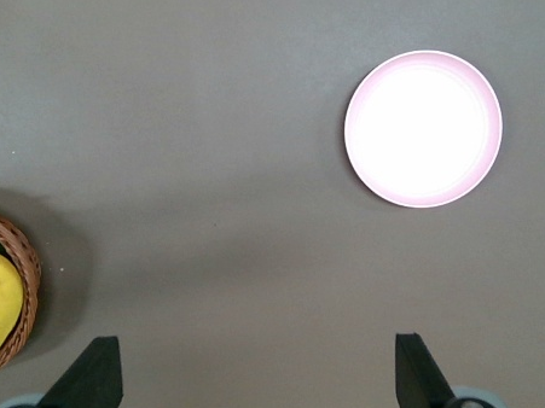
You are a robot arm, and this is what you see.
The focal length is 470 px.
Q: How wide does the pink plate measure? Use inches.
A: 7.7
